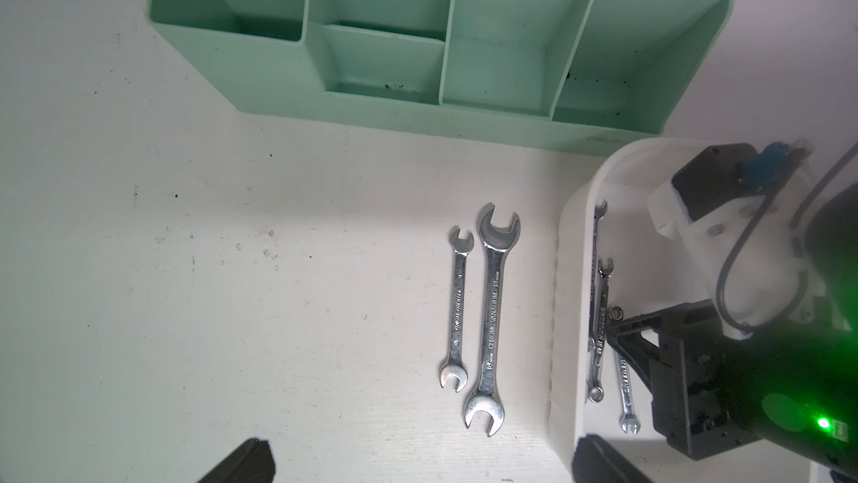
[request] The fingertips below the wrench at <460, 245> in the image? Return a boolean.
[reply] True.
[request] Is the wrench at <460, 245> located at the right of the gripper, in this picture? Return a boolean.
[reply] True
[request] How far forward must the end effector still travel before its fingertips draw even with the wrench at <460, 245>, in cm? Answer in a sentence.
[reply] Along where the gripper points, the separation between its tips and the wrench at <460, 245> is 18.1 cm.
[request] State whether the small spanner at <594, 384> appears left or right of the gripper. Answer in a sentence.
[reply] To grasp the small spanner at <594, 384>, the jaws have to slide right.
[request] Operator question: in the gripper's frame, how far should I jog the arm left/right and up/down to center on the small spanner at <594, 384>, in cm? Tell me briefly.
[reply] Shift 13.9 cm to the right and 11.1 cm down.
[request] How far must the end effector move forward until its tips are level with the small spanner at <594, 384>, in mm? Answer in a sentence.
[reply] Counting only the direction the gripper points, the small spanner at <594, 384> is ahead of the jaw tips by 134 mm.
